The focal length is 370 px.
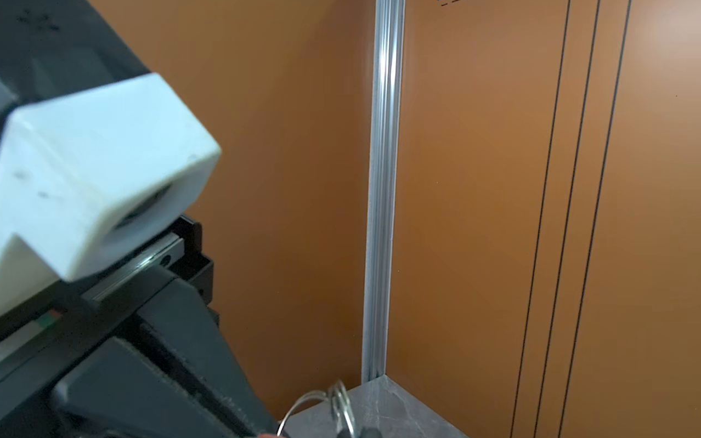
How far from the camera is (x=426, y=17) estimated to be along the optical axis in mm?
709

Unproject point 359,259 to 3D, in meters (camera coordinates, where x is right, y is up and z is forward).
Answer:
(0.021, -0.085, 0.815)

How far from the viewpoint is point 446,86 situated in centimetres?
68.3

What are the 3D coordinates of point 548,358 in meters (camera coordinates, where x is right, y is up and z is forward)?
(0.307, -0.202, 0.554)

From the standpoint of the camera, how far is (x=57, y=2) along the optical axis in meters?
0.074

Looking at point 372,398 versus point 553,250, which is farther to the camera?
point 372,398

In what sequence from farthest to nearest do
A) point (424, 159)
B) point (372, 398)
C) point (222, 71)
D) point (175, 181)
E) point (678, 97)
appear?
point (372, 398), point (424, 159), point (222, 71), point (678, 97), point (175, 181)

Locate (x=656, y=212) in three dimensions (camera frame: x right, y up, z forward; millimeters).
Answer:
(374, 7, 441)

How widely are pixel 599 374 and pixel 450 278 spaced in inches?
10.68

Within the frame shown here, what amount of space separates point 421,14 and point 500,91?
235 millimetres

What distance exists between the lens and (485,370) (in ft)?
2.125

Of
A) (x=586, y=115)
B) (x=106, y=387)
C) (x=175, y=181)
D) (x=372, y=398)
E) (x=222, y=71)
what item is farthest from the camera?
(x=372, y=398)

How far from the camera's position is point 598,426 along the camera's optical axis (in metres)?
0.502

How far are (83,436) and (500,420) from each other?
0.677 m

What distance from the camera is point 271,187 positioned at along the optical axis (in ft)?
2.214

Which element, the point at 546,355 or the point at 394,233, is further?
the point at 394,233

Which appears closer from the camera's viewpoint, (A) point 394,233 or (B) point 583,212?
(B) point 583,212

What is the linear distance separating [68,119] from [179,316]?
0.256ft

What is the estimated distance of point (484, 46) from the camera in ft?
2.020

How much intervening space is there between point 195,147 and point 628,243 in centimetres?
55.2

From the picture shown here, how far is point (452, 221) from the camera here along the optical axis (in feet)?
2.258

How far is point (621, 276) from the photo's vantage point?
0.474 meters

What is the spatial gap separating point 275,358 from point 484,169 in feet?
1.693
